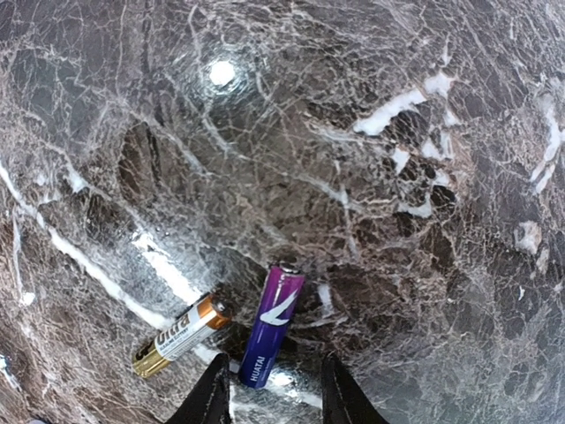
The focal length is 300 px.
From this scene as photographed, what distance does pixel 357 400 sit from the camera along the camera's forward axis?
0.06 metres

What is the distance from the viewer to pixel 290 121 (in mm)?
86

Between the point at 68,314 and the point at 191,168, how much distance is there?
8.0 cm

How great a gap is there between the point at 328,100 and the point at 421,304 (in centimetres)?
7.3

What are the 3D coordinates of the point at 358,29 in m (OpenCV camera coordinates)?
(0.027, -0.058, 0.081)

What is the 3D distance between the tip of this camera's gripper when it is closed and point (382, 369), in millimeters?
39

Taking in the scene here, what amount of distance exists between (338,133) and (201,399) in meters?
0.08

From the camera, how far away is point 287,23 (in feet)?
0.27

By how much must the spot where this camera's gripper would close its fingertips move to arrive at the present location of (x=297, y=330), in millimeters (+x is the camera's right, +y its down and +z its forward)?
(7, -13, 1)

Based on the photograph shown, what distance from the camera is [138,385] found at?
0.331ft

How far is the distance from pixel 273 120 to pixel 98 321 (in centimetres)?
9.7

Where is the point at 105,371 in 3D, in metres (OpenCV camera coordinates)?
(-0.071, 0.066, 0.101)

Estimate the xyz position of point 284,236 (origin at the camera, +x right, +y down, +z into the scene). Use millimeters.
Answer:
(3, 7, 90)

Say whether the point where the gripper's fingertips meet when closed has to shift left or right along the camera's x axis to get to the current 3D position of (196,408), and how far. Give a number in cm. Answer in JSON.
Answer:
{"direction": "left", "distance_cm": 1.9}

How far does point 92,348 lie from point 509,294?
0.17m

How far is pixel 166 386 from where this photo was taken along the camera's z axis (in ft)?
0.33

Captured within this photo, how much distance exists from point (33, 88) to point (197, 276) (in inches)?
3.97

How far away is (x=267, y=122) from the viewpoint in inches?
3.39

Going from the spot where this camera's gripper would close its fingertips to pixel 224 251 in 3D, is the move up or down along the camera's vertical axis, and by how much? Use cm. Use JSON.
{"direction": "up", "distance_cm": 4.0}

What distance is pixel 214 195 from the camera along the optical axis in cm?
9.0

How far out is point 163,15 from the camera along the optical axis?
0.08 metres

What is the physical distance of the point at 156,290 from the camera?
95 millimetres
